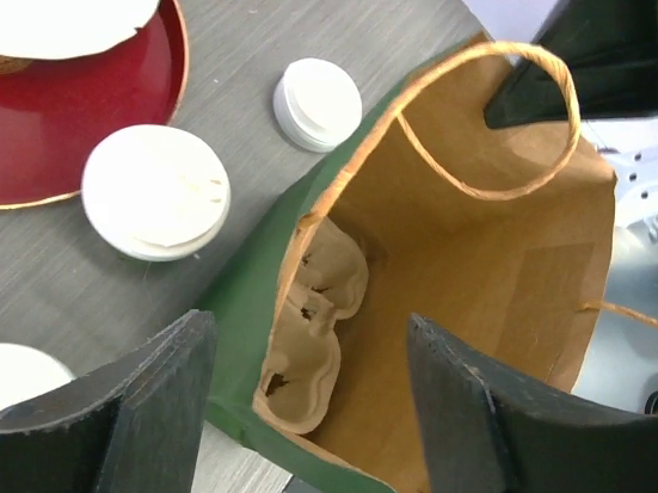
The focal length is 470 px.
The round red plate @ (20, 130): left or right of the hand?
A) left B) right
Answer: A)
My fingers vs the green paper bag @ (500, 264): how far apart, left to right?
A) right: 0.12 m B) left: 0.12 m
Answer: A)
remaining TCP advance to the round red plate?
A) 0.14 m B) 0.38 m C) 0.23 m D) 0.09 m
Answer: C)
